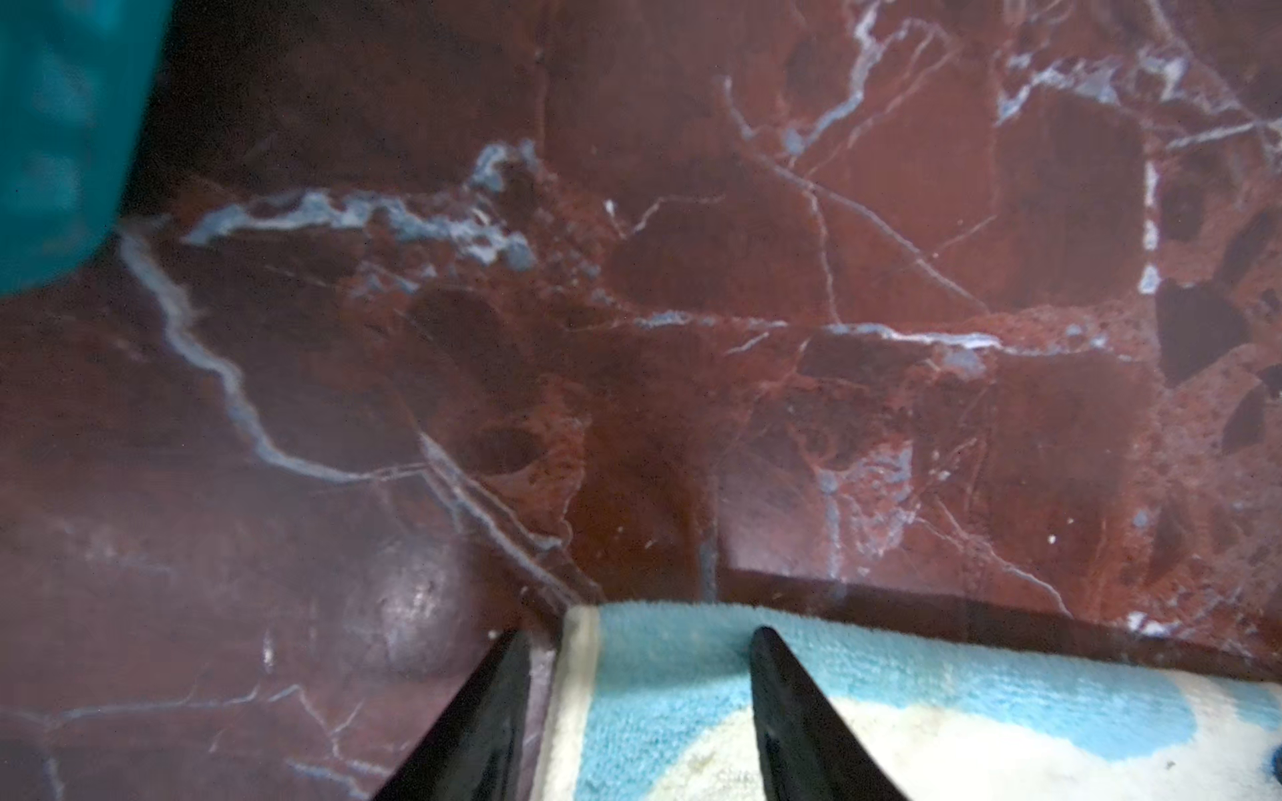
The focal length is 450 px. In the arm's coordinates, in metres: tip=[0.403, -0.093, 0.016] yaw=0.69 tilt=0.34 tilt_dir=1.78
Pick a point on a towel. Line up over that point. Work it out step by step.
Towel: at (977, 721)
Going straight down, the gripper lands at: (633, 653)
Offset right in the picture ≈ 0.083 m
Offset up in the picture ≈ -0.025 m
Picture right, in the arm's axes = (cos(yaw), sin(yaw)) = (cos(0.69), sin(0.69)) = (0.771, 0.637)
Picture up, in the arm's axes = (-sin(yaw), cos(yaw)) = (-0.637, 0.771)
Move = offset right * picture right + offset up * picture up = 0.083 * (0.771, 0.637) + (-0.025) * (-0.637, 0.771) = (0.080, 0.034) m
Target = tip + move = (0.403, -0.093) + (0.080, 0.034) = (0.483, -0.059) m
Distance to move = sqrt(0.080^2 + 0.034^2) = 0.087 m
Lined up before the move (within 0.02 m)? 0.087 >= 0.02, so no
